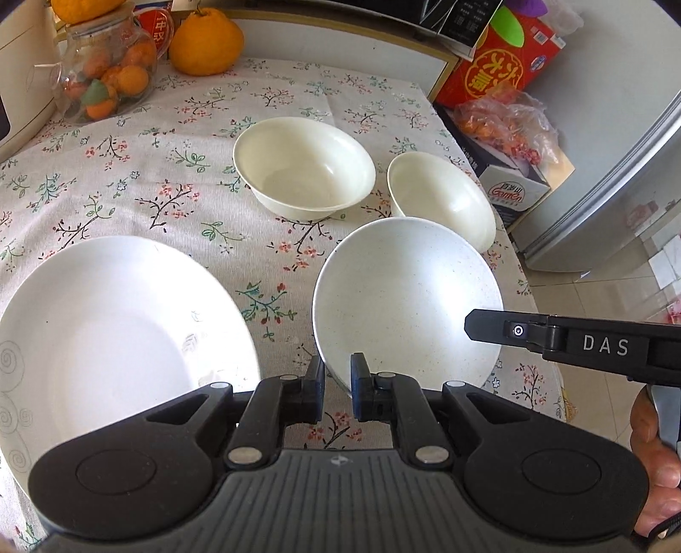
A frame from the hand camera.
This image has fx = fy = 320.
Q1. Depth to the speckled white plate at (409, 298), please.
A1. Depth: 18.7 centimeters.

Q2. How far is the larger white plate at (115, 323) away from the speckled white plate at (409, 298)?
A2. Close to 17.7 centimeters.

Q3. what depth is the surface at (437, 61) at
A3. The camera is 44.0 centimeters from the surface at (437, 61).

